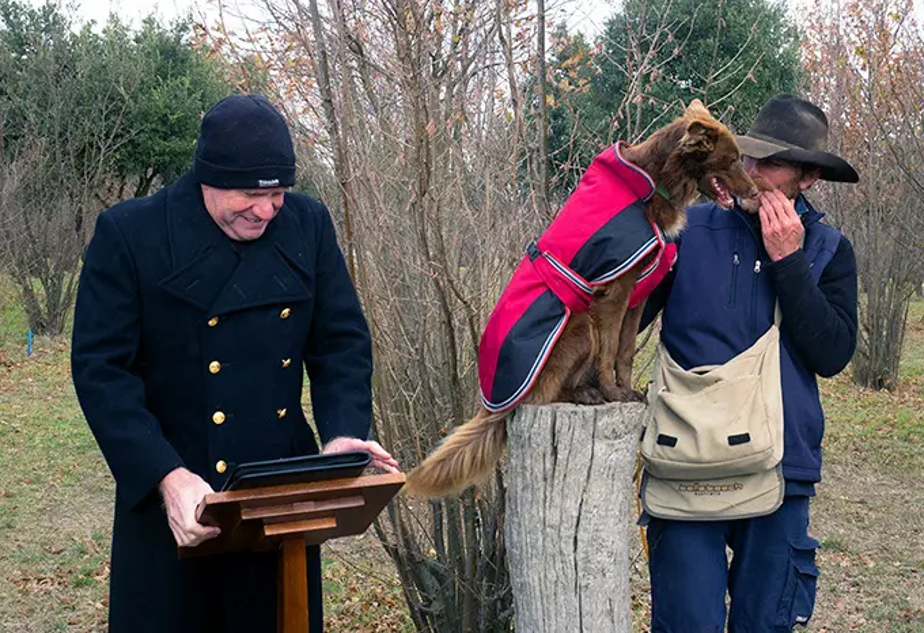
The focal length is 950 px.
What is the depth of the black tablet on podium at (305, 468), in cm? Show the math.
Opposite edges: (229, 477), (370, 462)
True size ~ 32.1 cm
Size in the image = sqrt((370 - 229)**2 + (477 - 462)**2) = 142 px
Depth = focal length * true size / size in the image = 950 * 32.1 / 142 = 214.8 cm
